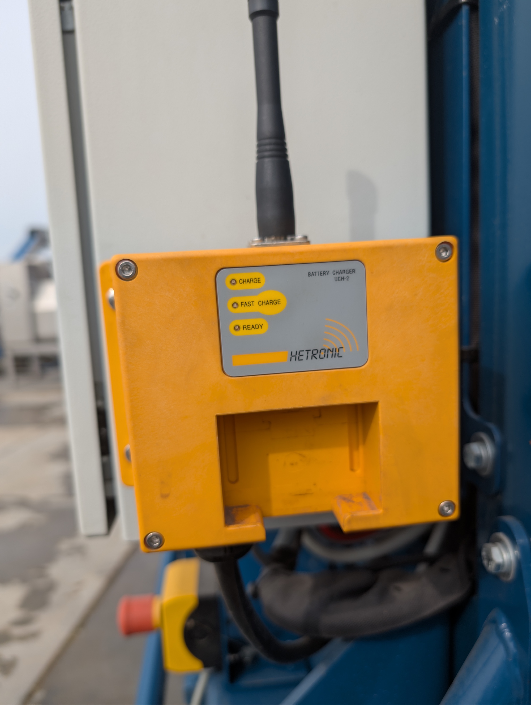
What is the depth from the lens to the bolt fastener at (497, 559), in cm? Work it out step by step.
Edge pixels: (502, 532), (502, 580)
Physical span across the line of sight ≈ 3.2 cm
Span in the image = 580 - 532 = 48 px
Focal length ≈ 490 px
Distance = focal length * physical span / span in the image = 490 * 3.2 / 48 = 32.7 cm
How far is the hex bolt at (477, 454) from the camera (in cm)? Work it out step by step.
Edge pixels: (482, 431), (482, 476)
Physical span across the line of sight ≈ 3.1 cm
Span in the image = 476 - 431 = 45 px
Distance = focal length * physical span / span in the image = 490 * 3.1 / 45 = 33.8 cm
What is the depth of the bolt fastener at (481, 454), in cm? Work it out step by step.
Edge pixels: (481, 431), (482, 476)
Physical span across the line of sight ≈ 3.1 cm
Span in the image = sqrt((482 - 481)^2 + (476 - 431)^2) = 45 px
Distance = focal length * physical span / span in the image = 490 * 3.1 / 45 = 33.8 cm
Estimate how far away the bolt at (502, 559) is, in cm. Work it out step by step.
Edge pixels: (502, 532), (502, 580)
Physical span across the line of sight ≈ 3.2 cm
Span in the image = 580 - 532 = 48 px
Distance = focal length * physical span / span in the image = 490 * 3.2 / 48 = 32.7 cm
